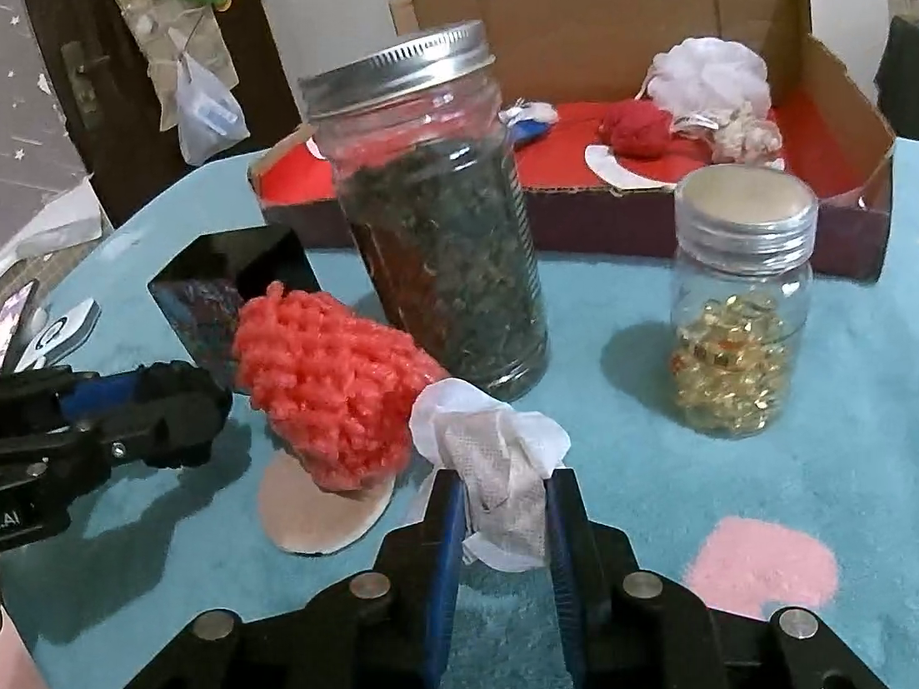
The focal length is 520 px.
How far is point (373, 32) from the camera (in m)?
1.316
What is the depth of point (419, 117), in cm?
12.1
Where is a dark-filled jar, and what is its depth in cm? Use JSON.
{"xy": [410, 133], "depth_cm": 12.3}
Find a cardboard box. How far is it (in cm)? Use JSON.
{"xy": [576, 32], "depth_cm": 38.5}
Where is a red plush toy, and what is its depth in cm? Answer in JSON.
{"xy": [636, 129], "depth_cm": 30.1}
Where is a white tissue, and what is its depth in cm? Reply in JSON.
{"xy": [502, 453], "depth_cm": 12.5}
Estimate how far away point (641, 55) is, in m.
0.381
